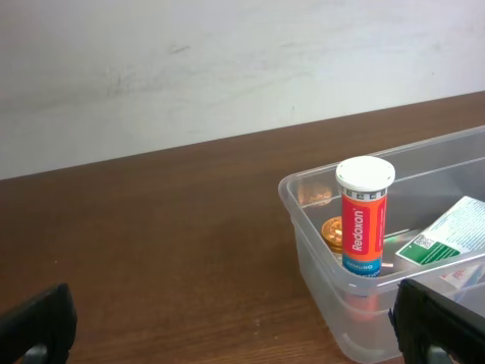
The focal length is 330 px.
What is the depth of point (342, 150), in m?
0.523
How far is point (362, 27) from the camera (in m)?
0.560
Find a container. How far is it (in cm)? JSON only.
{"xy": [471, 162], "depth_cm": 31.4}
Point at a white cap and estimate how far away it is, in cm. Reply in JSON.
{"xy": [364, 172], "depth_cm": 20.6}
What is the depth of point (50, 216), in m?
0.488
